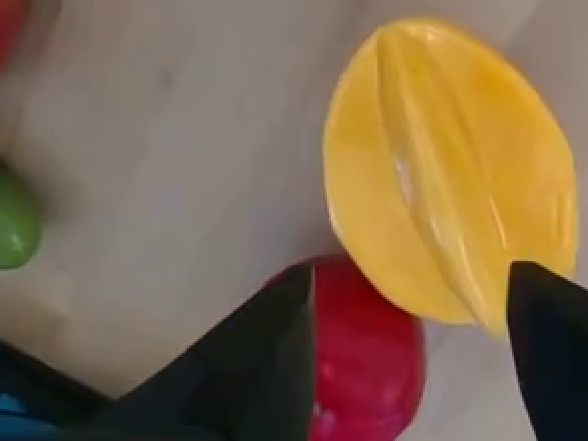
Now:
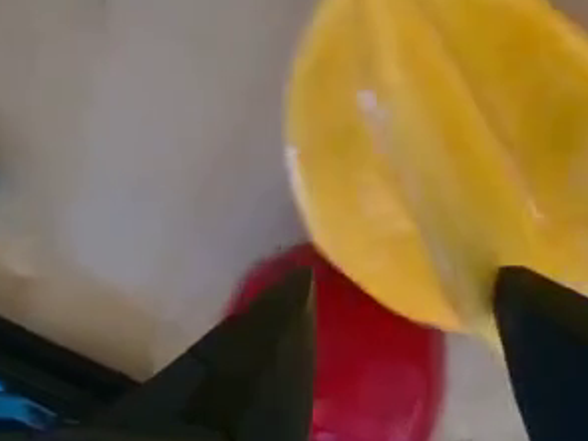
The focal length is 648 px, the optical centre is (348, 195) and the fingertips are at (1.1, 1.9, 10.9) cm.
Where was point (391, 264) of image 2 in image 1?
[395, 263]
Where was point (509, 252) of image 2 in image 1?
[485, 254]
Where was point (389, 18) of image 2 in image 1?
[405, 64]
